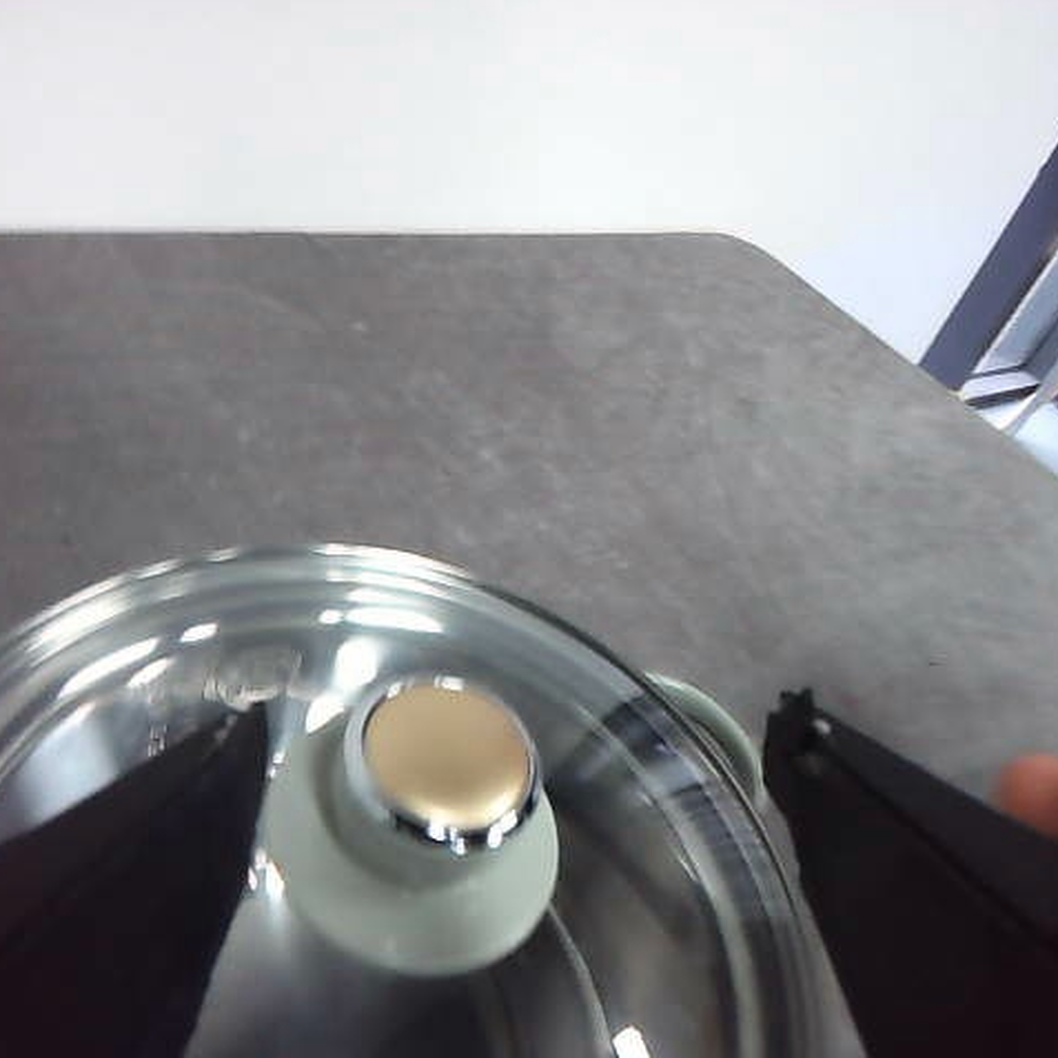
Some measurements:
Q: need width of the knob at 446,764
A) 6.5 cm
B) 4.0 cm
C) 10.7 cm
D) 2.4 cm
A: B) 4.0 cm
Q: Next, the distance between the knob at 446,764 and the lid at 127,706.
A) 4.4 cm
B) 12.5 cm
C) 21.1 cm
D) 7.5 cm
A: B) 12.5 cm
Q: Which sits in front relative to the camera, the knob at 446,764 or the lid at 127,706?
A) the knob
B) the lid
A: A) the knob
